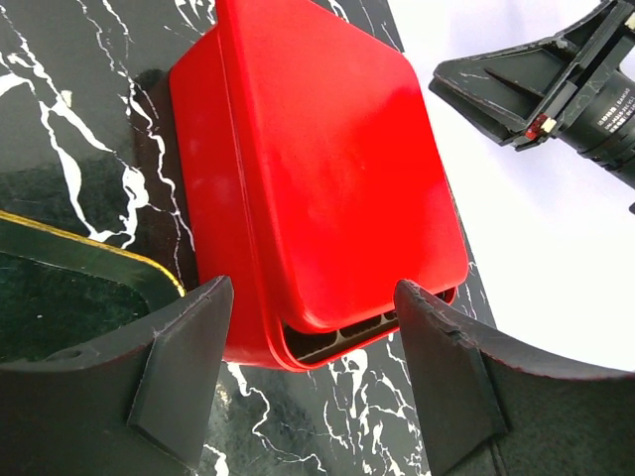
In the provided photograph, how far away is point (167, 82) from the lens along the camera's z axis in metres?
0.217

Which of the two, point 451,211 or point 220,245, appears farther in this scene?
point 451,211

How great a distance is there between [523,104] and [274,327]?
0.247m

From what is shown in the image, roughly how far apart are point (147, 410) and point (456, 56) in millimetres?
500

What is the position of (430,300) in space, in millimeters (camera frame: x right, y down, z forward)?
(34, 18, 120)

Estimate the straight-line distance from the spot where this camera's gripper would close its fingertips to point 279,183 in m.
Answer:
0.054

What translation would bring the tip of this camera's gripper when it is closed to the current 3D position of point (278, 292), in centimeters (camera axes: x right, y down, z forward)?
(-1.6, 0.3, 2.1)

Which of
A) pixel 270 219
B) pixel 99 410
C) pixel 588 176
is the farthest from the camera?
pixel 588 176

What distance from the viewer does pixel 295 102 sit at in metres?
0.193

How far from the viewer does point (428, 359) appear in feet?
0.363

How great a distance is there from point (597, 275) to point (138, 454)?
0.529 meters

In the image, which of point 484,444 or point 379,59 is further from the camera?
point 379,59

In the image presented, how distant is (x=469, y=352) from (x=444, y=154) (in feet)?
1.423

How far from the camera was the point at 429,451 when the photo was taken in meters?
0.110

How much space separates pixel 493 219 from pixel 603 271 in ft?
0.445

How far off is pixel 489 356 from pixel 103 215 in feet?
0.577

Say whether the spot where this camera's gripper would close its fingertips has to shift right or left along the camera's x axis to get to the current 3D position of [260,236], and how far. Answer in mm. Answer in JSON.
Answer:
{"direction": "left", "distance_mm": 24}

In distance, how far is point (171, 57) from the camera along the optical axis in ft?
0.725

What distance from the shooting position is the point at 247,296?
17.9 centimetres

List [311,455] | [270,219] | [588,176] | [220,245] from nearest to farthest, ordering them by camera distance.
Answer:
[270,219] → [220,245] → [311,455] → [588,176]

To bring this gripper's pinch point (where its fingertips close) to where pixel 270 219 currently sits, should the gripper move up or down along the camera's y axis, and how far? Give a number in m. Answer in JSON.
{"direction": "up", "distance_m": 0.029}

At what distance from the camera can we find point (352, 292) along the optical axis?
0.193 meters

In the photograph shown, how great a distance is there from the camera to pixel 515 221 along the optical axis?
47.6cm

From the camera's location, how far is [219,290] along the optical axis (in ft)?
0.437

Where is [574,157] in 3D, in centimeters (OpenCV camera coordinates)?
(28.1, -9.3, 42.0)

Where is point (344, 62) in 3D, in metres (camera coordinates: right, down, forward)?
(0.015, -0.107, 0.231)
